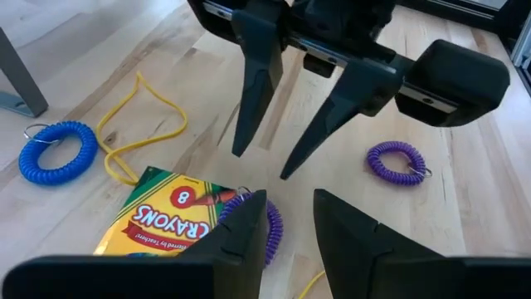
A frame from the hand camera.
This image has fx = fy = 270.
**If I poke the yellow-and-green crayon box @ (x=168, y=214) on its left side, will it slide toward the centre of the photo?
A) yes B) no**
A

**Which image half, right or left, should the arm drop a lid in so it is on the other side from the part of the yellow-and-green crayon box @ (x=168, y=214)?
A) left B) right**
B

